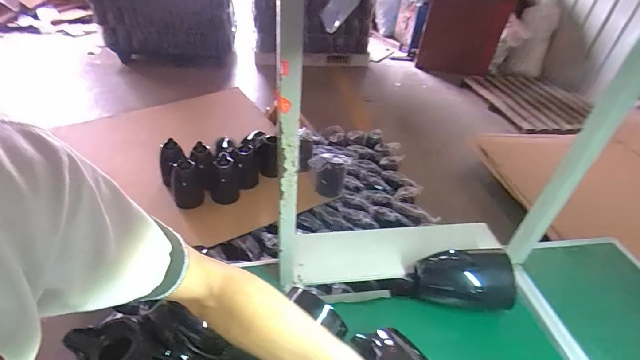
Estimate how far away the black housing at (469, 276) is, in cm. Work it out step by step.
Opposite edges: (410, 278), (515, 278)
Physical size: about 22.4 cm
Size in the image = 515 - 410 = 105 px
Focal length: about 350 px
Distance = focal length * physical size / size in the image = 350 * 22.4 / 105 = 74.7 cm
